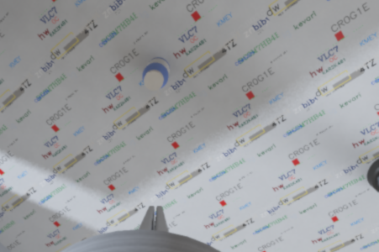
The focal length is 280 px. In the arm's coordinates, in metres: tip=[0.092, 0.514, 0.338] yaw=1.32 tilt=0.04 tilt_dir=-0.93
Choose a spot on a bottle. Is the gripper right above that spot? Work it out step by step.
Bottle: at (155, 74)
Where the gripper would land: (172, 73)
Offset right in the image ≈ -0.024 m
Offset up in the image ≈ 0.020 m
Image right, in the arm's axes = (cos(yaw), sin(yaw)) = (cos(1.32), sin(1.32)) = (0.248, 0.969)
Image up, in the arm's axes = (-sin(yaw), cos(yaw)) = (-0.969, 0.248)
Move = offset right × image right + offset up × image up = -0.024 × (0.248, 0.969) + 0.020 × (-0.969, 0.248) = (-0.025, -0.018) m
New position = tip + move = (0.092, 0.514) + (-0.025, -0.018) = (0.067, 0.496) m
Length of the move = √((-0.025)² + (-0.018)²) = 0.031 m
Lined up (within 0.02 m)? 0.031 ≥ 0.02, so no
